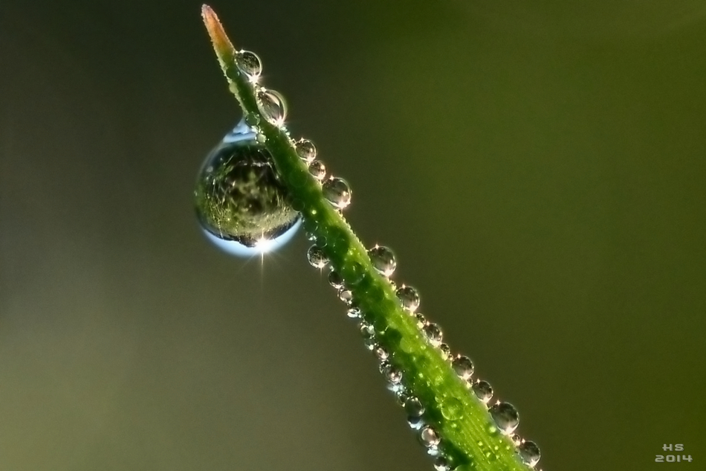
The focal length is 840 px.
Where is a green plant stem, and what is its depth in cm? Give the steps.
Pixel: (377, 299)
Edge pixels: (206, 5), (492, 470)
Span in pixels = √((492 − 206)² + (470 − 5)²) = 546 px
True span ≈ 1.2 cm
Distance = focal length × true span / span in pixels = 840 × 1.2 / 546 = 1.8 cm
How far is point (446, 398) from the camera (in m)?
0.019
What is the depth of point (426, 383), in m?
0.019
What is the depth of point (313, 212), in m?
0.020
